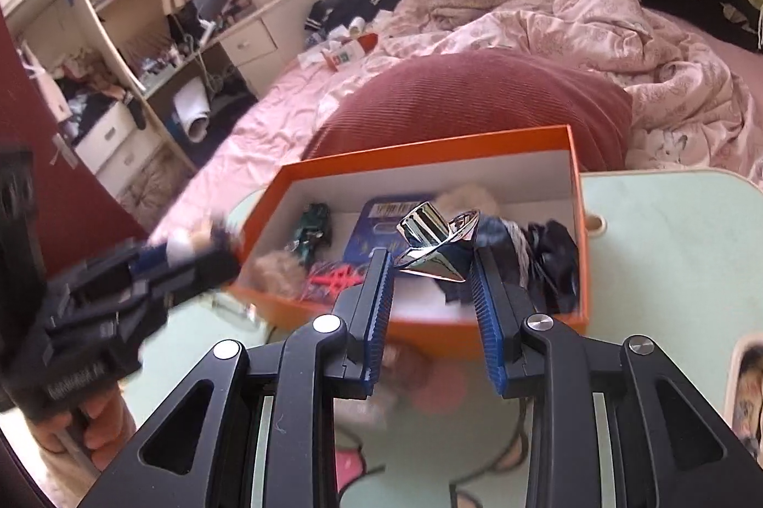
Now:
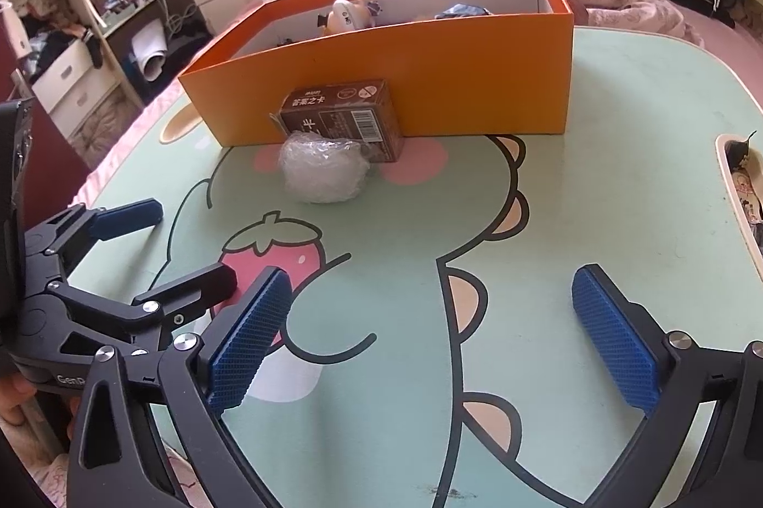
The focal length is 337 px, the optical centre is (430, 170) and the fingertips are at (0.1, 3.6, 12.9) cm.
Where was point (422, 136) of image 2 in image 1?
[447, 359]
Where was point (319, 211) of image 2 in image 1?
[360, 430]
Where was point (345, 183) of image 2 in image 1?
[379, 421]
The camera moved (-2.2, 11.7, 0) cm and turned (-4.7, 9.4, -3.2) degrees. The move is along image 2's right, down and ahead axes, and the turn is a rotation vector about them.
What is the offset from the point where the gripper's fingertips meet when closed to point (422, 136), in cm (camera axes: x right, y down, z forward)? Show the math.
In image 1: (447, 359)
Lens distortion: too large to triangulate
Depth ≈ 18.4 cm
Right of the camera = (x - centre x) · depth / focal length = (422 - 430) · 18.4 / 337 = -0.4 cm
Down from the camera = (y - centre y) · depth / focal length = (136 - 170) · 18.4 / 337 = -1.9 cm
Offset = (right, down, depth) - fingertips = (-0.4, -1.9, 18.4) - (0.1, 3.6, 12.9) = (-0.5, -5.5, 5.5) cm
Would closing now pinch that exact spot? no
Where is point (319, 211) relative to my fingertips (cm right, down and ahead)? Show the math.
In image 1: (360, 430)
Lens distortion: too large to triangulate
Depth ≈ 16.0 cm
Right of the camera ≈ -5.5 cm
Down from the camera ≈ 2.0 cm
Offset = (right, down, depth) - fingertips = (-5.5, 2.0, 16.0) - (0.1, 3.6, 12.9) = (-5.6, -1.6, 3.1) cm
Would closing now pinch that exact spot? no
